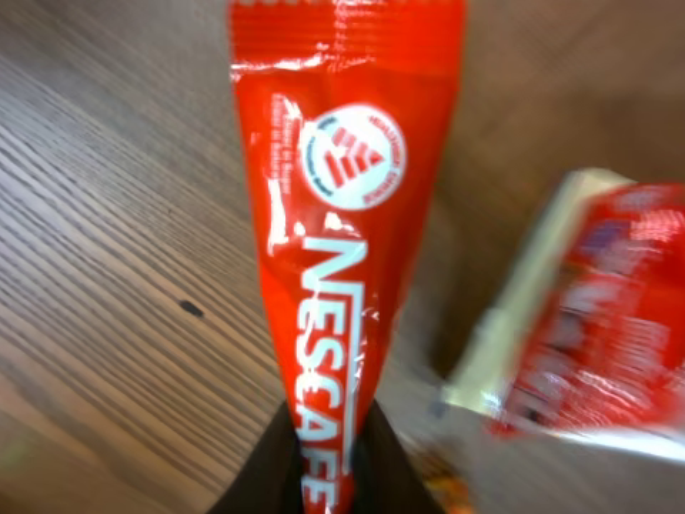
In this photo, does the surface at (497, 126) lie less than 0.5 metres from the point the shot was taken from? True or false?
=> True.
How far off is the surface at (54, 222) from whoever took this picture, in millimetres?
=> Looks like 218 millimetres.
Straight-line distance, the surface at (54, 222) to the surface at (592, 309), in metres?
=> I'd say 0.235 metres.
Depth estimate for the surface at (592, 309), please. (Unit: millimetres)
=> The depth is 162 millimetres.
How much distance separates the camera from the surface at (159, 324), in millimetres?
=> Depth: 238 millimetres.
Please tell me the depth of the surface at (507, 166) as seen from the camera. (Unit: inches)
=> It's roughly 8.2 inches from the lens.
